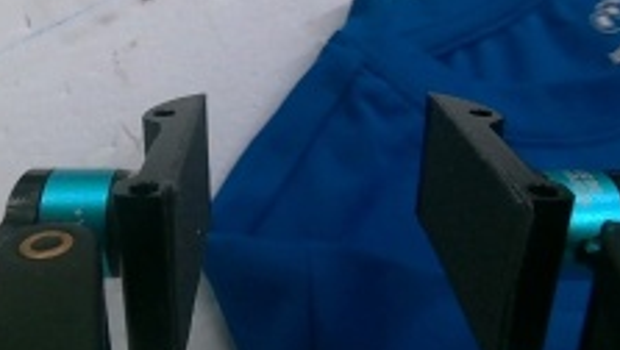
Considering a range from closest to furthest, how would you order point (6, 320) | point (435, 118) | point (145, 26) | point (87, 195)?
point (6, 320) < point (87, 195) < point (435, 118) < point (145, 26)

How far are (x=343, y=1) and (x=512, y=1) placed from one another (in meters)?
0.05

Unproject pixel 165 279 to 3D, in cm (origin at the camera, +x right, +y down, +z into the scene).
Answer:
(-1.9, 1.3, 7.8)

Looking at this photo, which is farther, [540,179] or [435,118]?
[435,118]

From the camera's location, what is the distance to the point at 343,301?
12.2 centimetres

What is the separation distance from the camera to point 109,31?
142mm

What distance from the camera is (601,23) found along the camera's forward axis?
6.88 inches

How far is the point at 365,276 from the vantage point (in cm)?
12.5

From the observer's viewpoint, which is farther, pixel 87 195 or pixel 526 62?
pixel 526 62

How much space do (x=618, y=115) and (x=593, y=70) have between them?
0.56 inches

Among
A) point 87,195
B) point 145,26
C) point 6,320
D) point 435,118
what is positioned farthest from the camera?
point 145,26

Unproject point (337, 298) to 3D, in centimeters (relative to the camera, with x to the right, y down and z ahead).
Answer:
(0.5, 2.4, 12.2)

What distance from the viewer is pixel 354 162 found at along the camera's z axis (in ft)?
0.45

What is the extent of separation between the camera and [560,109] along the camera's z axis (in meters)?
0.16

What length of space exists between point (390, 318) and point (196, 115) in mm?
58

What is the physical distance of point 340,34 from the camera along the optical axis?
142 mm

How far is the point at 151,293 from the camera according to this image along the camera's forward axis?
0.08 m

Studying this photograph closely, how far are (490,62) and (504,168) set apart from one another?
86 mm

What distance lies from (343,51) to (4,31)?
0.08 metres

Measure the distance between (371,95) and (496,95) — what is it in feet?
0.11

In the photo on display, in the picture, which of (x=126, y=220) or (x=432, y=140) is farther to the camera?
(x=432, y=140)

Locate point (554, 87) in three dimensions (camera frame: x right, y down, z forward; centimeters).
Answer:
(6.2, -2.3, 15.7)

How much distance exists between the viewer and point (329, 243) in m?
0.13
